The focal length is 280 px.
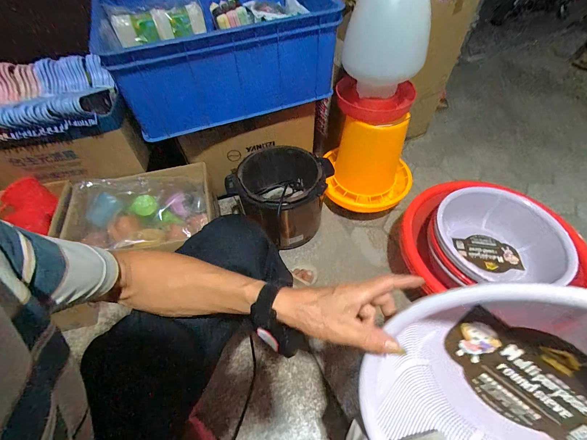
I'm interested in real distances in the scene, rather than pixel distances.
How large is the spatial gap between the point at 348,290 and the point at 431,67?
118.1 cm

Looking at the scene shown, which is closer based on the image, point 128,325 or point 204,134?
point 128,325

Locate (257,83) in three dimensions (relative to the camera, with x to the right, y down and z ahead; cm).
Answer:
(-10.8, -40.7, 84.3)

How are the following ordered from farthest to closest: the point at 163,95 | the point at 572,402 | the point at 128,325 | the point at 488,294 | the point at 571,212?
the point at 571,212
the point at 163,95
the point at 128,325
the point at 572,402
the point at 488,294

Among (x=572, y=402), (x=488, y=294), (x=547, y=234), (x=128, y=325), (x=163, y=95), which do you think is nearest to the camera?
(x=488, y=294)

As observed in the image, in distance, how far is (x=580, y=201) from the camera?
1.181 metres

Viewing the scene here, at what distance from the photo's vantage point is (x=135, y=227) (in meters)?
0.899

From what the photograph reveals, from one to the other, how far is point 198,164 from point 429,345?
846mm

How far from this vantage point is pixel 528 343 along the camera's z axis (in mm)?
347

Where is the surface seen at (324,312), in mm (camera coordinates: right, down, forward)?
(36, 106, 322)

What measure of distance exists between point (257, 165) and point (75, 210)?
576mm

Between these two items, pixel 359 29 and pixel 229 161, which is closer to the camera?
pixel 359 29

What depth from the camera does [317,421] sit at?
708mm

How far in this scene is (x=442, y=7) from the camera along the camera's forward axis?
0.926 meters

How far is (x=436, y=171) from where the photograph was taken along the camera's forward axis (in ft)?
4.102

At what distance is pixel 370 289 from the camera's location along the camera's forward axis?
33.3 centimetres

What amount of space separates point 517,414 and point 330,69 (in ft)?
3.152

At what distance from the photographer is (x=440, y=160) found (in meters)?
1.290

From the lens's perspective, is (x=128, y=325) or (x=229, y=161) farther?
(x=229, y=161)

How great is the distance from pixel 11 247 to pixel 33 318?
0.066 m

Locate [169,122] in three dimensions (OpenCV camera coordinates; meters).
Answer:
(-0.332, -0.261, 0.757)

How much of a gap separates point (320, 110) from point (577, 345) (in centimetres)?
104.2

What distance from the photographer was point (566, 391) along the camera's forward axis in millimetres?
335
